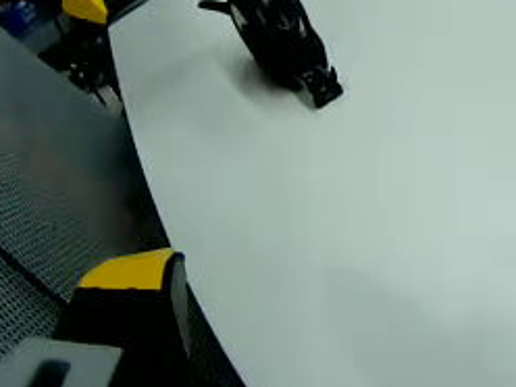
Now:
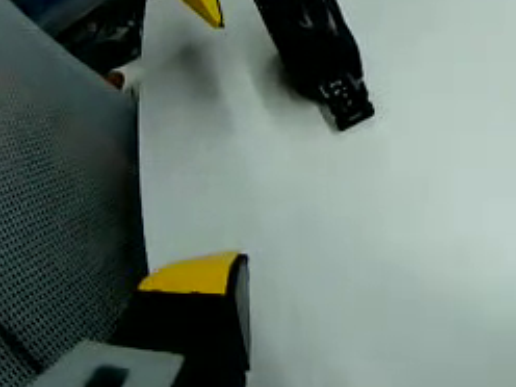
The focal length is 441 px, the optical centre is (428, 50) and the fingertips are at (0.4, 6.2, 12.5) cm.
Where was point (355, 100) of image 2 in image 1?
[327, 84]
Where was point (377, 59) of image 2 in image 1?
[336, 54]
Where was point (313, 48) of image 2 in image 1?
[288, 46]
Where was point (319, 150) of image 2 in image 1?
[299, 129]
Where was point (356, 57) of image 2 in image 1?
[322, 51]
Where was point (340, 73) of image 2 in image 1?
[310, 66]
